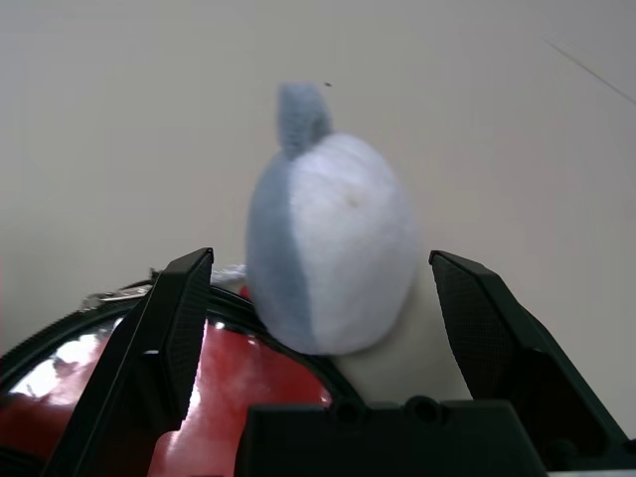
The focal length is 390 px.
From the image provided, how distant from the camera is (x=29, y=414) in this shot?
0.16 m

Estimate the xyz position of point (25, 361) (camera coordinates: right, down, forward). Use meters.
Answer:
(-0.125, 0.054, 0.169)

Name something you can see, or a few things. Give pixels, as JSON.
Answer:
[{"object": "fish charm", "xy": [328, 239]}]

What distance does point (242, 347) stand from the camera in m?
0.18

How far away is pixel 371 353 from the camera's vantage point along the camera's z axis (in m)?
0.18

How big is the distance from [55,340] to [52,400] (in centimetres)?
2.5

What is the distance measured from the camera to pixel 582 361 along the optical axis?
0.17 metres

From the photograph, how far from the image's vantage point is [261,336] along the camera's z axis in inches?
7.22

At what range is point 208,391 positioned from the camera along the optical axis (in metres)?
0.18

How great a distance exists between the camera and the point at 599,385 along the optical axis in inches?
6.52

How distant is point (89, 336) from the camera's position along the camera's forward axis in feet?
0.57

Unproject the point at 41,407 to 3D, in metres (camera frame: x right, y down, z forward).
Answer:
(-0.116, 0.073, 0.165)

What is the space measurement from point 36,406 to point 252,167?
0.477 feet
